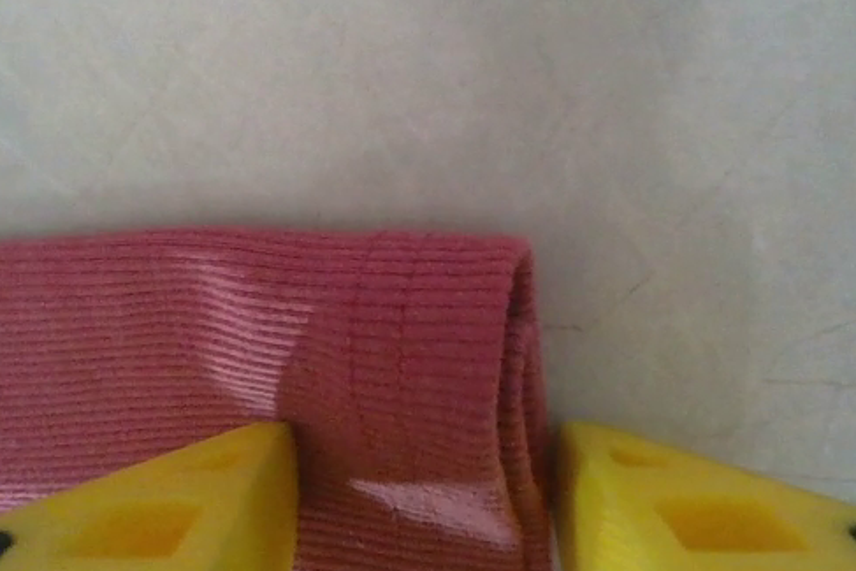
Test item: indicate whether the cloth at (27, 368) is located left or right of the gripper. left
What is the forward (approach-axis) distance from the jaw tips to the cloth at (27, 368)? approx. 0.8 cm
